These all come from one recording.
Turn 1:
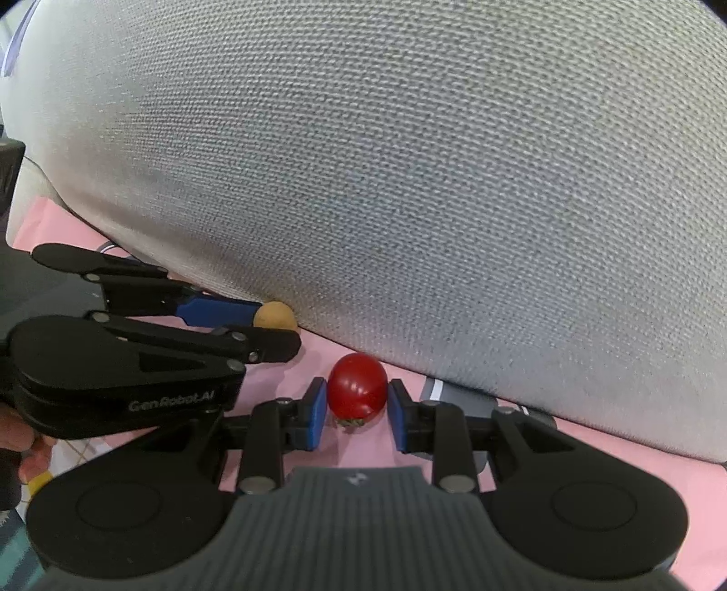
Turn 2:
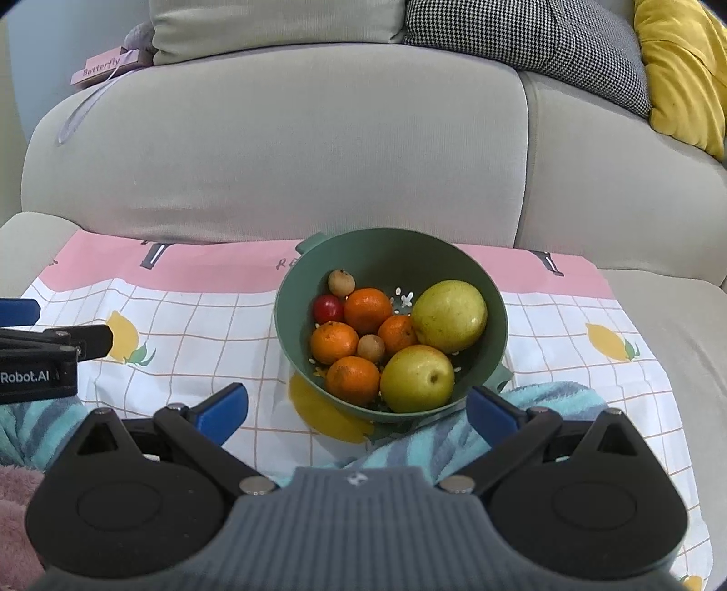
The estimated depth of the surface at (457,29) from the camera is 29.6 centimetres.
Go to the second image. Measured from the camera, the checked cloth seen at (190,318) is 36.9 centimetres away.
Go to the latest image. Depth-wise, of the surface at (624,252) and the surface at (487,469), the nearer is the surface at (487,469).
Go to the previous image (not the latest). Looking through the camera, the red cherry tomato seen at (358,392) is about 12.3 centimetres away.
